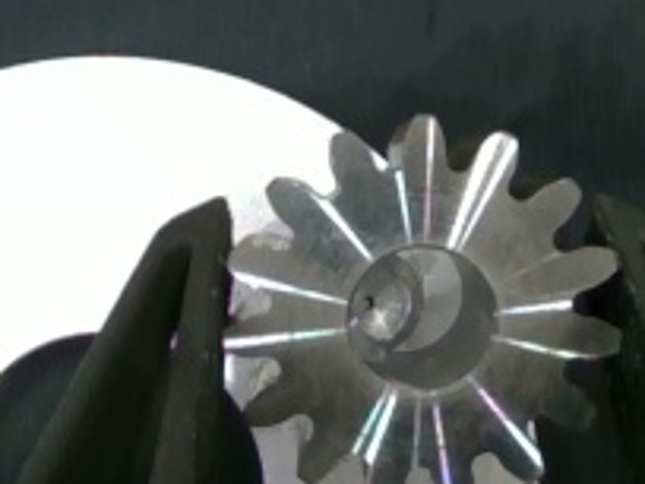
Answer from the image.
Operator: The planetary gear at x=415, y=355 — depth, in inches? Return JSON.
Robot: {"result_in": 4.1}
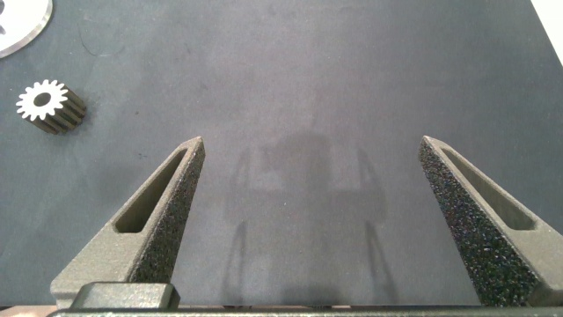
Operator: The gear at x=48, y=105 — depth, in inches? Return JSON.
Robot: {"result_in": 9.6}
